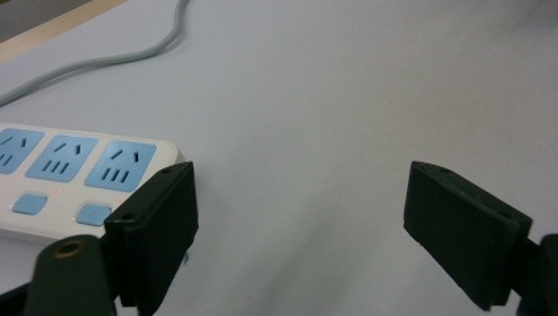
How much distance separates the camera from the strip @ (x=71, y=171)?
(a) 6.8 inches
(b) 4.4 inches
(a) 6.8 inches
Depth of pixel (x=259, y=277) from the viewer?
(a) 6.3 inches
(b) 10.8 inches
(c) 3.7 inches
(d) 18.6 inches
(a) 6.3 inches
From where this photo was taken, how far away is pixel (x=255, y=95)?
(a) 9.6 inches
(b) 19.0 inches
(a) 9.6 inches
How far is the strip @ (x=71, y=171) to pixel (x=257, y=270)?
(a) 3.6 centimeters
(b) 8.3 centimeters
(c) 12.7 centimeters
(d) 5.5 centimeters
(c) 12.7 centimeters
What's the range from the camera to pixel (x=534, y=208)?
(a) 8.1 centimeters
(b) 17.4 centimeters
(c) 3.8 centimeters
(b) 17.4 centimeters
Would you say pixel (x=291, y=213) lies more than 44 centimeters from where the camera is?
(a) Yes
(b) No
(b) No
